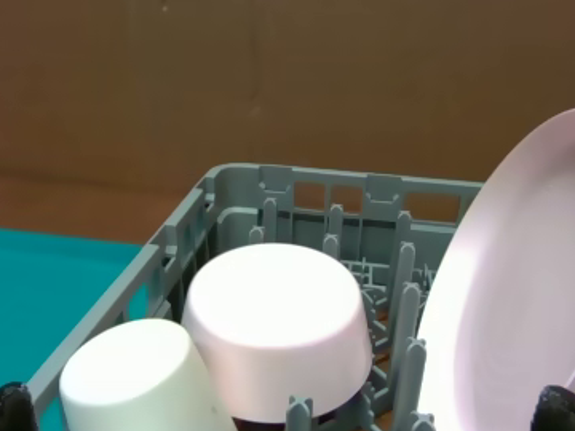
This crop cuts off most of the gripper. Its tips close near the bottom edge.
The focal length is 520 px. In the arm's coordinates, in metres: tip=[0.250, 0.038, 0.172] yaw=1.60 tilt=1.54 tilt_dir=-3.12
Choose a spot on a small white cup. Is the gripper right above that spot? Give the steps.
Small white cup: at (149, 422)
Spot straight below the gripper: below the image
Gap right in the image ~ -0.049 m
Gap up in the image ~ 0.076 m
Image right, in the arm's axes = (cos(yaw), sin(yaw)) = (cos(1.60), sin(1.60)) = (-0.029, 1.000)
Image up, in the arm's axes = (-sin(yaw), cos(yaw)) = (-1.000, -0.029)
Move = gap right * image right + gap up * image up = -0.049 * (-0.029, 1.000) + 0.076 * (-1.000, -0.029) = (-0.075, -0.051) m
New position = tip + move = (0.250, 0.038) + (-0.075, -0.051) = (0.175, -0.013) m
Distance to move = sqrt((-0.075)**2 + (-0.051)**2) = 0.091 m
Lined up (within 0.02 m)? 0.091 >= 0.02, so no
